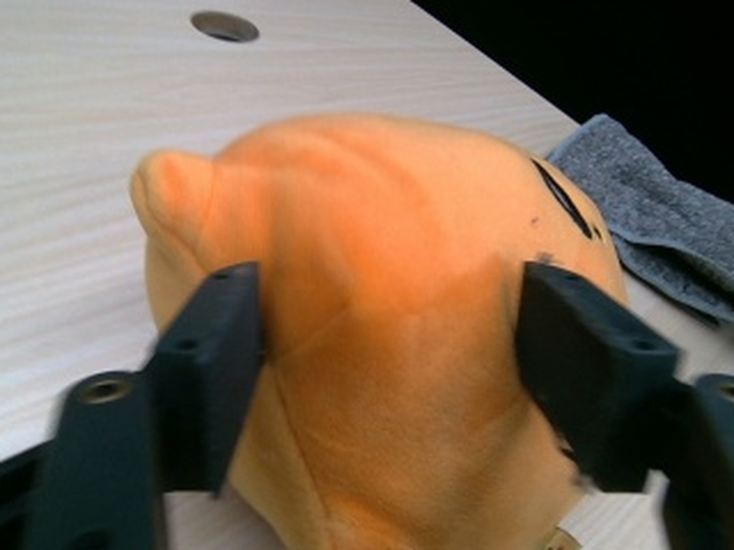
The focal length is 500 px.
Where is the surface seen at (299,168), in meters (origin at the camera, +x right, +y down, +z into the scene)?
(-0.014, -0.022, 0.101)

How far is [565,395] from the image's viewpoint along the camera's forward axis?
0.266 ft

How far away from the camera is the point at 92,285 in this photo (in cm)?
18.4

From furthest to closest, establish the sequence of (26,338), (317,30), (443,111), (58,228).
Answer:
(317,30)
(443,111)
(58,228)
(26,338)

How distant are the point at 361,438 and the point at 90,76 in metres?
0.28

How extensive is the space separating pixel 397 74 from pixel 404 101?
44mm

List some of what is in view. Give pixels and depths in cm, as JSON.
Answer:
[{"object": "orange plush toy", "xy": [402, 310], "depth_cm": 9.1}]

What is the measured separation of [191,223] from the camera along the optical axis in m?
0.10

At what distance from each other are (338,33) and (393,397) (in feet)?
1.31

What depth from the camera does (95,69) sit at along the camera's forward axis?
10.90 inches

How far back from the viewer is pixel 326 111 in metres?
0.32

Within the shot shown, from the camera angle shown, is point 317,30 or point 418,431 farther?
point 317,30

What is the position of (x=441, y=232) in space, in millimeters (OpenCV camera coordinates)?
(14, -8, 96)

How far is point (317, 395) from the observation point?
94mm

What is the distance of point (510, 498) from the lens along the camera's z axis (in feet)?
0.32

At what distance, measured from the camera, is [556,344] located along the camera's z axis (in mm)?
84

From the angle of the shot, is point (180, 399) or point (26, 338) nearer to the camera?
point (180, 399)

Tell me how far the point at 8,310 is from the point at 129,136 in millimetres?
116
